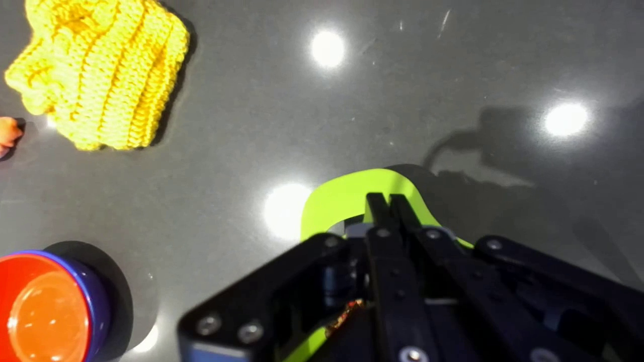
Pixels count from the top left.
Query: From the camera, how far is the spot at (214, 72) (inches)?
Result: Roughly 14.5 inches from the viewpoint.
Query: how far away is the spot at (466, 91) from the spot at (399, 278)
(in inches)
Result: About 10.9 inches, straight-line.
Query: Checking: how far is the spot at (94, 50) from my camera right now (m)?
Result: I'd estimate 0.336 metres.
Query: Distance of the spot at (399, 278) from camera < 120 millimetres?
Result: yep
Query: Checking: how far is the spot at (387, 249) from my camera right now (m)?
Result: Somewhere near 0.117 metres.
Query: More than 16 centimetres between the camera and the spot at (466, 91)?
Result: yep
